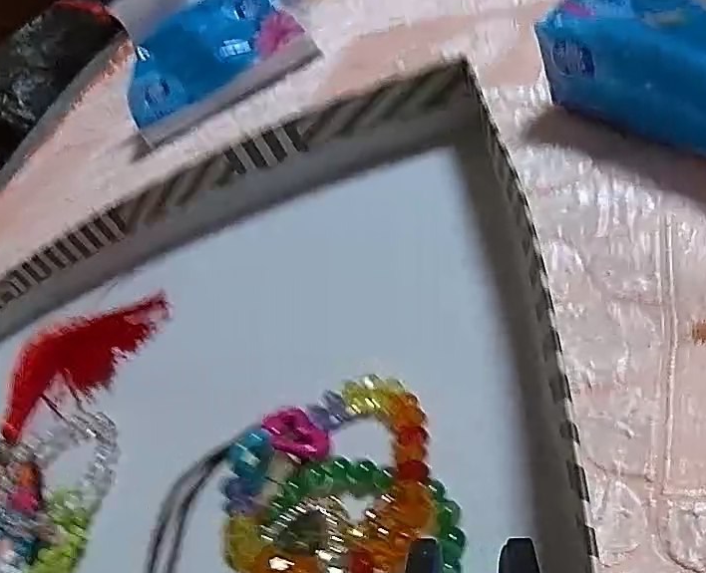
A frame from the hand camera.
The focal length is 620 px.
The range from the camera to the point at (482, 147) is 9.6 inches.
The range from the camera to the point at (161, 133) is 16.1 inches.
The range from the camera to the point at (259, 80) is 15.5 inches.
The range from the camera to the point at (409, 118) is 10.1 inches.
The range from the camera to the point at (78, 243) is 12.0 inches.
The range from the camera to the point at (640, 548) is 5.0 inches.
